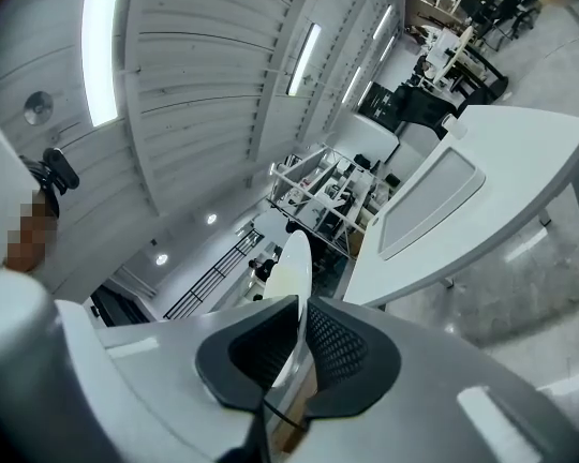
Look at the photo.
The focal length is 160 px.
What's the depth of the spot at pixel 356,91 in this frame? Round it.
3.1 metres
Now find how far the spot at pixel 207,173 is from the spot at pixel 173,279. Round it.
5.7 metres
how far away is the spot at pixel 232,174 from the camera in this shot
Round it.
2.4 metres
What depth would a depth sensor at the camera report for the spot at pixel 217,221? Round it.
7.0 metres
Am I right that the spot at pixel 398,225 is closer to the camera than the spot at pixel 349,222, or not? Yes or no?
yes
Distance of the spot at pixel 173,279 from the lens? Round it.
5.7 metres
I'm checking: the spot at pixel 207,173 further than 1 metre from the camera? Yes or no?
yes
